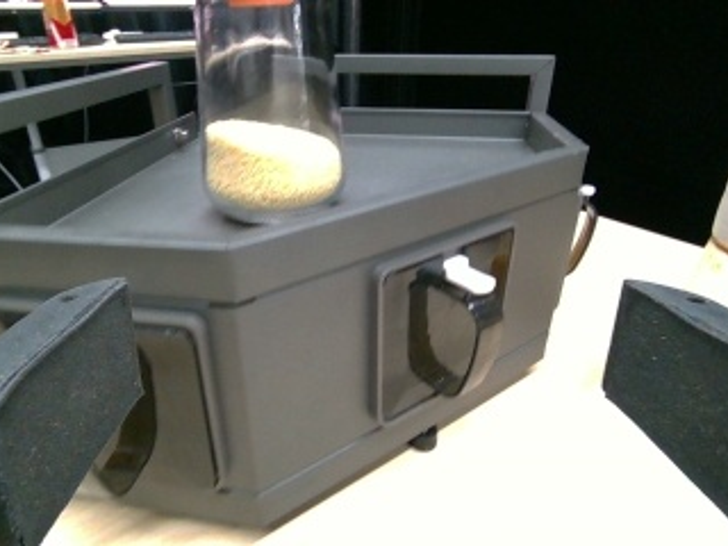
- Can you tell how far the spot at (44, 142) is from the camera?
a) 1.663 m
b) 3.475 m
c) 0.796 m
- a)
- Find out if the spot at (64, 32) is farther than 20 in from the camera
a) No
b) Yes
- b)
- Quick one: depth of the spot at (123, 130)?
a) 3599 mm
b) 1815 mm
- b)
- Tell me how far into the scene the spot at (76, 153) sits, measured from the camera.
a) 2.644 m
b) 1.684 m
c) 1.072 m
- b)
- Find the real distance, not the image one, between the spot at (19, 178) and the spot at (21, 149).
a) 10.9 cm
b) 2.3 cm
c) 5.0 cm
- a)
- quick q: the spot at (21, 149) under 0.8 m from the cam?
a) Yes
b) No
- b)
